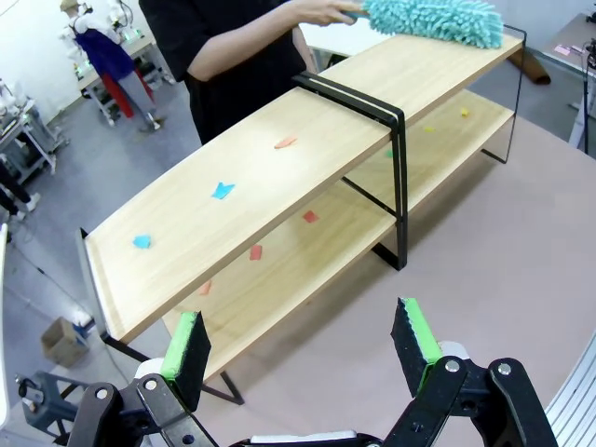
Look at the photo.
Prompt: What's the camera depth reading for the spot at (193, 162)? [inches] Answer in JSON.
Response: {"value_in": 17.5}

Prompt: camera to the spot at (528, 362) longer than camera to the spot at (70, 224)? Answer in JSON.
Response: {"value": false}

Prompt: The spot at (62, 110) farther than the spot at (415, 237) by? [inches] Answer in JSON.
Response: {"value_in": 149.5}

